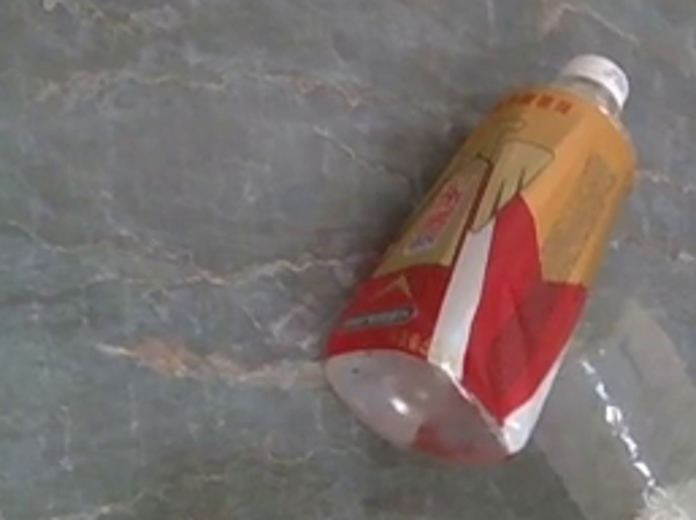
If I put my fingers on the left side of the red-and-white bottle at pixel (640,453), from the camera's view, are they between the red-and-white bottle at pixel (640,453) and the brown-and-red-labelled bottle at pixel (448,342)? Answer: yes
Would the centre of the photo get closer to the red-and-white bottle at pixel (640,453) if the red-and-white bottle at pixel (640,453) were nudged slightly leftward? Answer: yes
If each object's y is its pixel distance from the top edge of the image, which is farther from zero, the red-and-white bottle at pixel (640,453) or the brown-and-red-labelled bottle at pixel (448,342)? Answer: the red-and-white bottle
